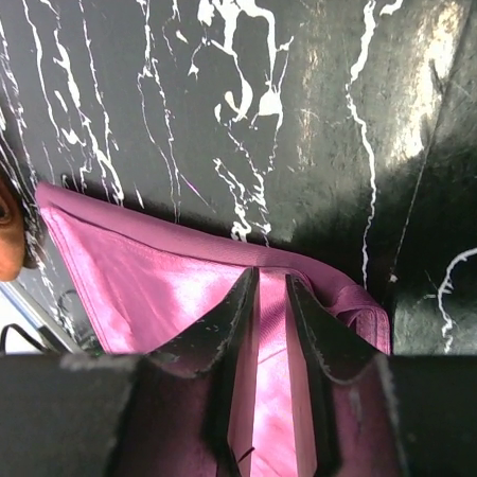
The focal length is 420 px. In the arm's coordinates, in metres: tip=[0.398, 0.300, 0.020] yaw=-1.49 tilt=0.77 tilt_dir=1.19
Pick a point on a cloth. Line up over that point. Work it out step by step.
Cloth: at (147, 275)
Where the gripper would land: (273, 277)
Gap right in the picture ≈ -0.087 m
Gap up in the picture ≈ -0.041 m
Picture right, in the arm's axes = (cos(yaw), sin(yaw)) = (cos(-1.49), sin(-1.49)) = (0.081, -0.997)
Picture up, in the arm's axes = (-sin(yaw), cos(yaw)) = (0.997, 0.081)
Move = gap right × picture right + gap up × picture up = -0.087 × (0.081, -0.997) + (-0.041) × (0.997, 0.081) = (-0.048, 0.083) m
New position = tip + move = (0.398, 0.300) + (-0.048, 0.083) = (0.350, 0.383) m
Length of the move = √((-0.048)² + 0.083²) = 0.096 m
Lined up before the move (within 0.02 m)? 0.096 ≥ 0.02, so no
